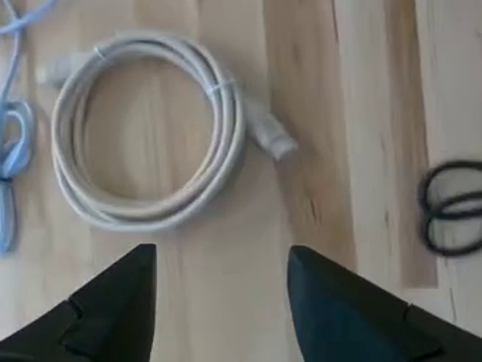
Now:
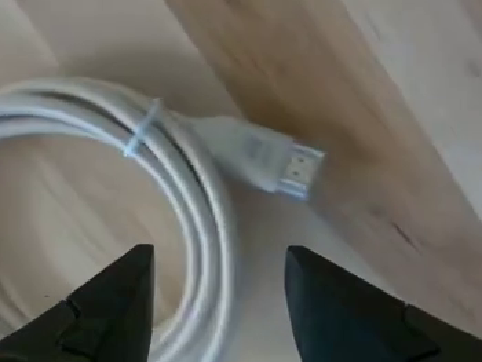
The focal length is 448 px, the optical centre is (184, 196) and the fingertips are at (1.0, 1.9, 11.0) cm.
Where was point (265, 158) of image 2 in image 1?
[270, 131]
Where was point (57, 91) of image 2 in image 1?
[192, 45]
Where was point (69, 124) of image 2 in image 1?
[189, 63]
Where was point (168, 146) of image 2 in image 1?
[230, 99]
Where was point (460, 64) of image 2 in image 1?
[377, 132]
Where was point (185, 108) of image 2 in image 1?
[245, 89]
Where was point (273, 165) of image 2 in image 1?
[271, 136]
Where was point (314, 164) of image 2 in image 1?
[290, 146]
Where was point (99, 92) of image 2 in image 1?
[212, 57]
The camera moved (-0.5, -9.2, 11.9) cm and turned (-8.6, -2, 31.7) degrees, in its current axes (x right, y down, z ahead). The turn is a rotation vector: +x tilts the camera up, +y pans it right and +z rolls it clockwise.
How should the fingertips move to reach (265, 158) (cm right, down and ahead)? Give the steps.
Match in image 1: (270, 131)
Lens distortion: small
Without the rotation = (270, 131) rotated by (8.6, 2, -31.7) degrees = (221, 21)
Parallax in y = 21 - 158 = -137 px
Pixels from centre = 21 - 196 = -175 px
Depth = (focal length * move down - pixels from centre * move ahead) / parallax = (448 * (-9.2) - (-175) * 11.9) / (-137) = (-4121.6 - (-2082.5)) / (-137) = -2039.1 / (-137) = 14.9 cm
Right of the camera = (x - centre x) * depth / focal length = (265 - 184) * 14.9 / 448 = 2.7 cm
Down from the camera = (y - centre y) * depth / focal length = (158 - 196) * 14.9 / 448 = -1.3 cm
From the fingertips = (right, down, depth) - fingertips = (2.7, -1.3, 14.9) - (1.0, 1.9, 11.0) = (1.7, -3.2, 3.9) cm
Would the fingertips close on that exact spot? no
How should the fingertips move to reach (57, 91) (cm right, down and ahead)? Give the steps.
Match in image 1: (192, 45)
Lens distortion: small
Without the rotation = (192, 45) rotated by (8.6, 2, -31.7) degrees = (103, -15)
Parallax in y = -15 - 91 = -106 px
Pixels from centre = -15 - 196 = -211 px
Depth = (focal length * move down - pixels from centre * move ahead) / parallax = (448 * (-9.2) - (-211) * 11.9) / (-106) = (-4121.6 - (-2510.9)) / (-106) = -1610.7 / (-106) = 15.2 cm
Right of the camera = (x - centre x) * depth / focal length = (57 - 184) * 15.2 / 448 = -4.3 cm
Down from the camera = (y - centre y) * depth / focal length = (91 - 196) * 15.2 / 448 = -3.6 cm
From the fingertips = (right, down, depth) - fingertips = (-4.3, -3.6, 15.2) - (1.0, 1.9, 11.0) = (-5.3, -5.5, 4.2) cm
Would the fingertips close on that exact spot? no
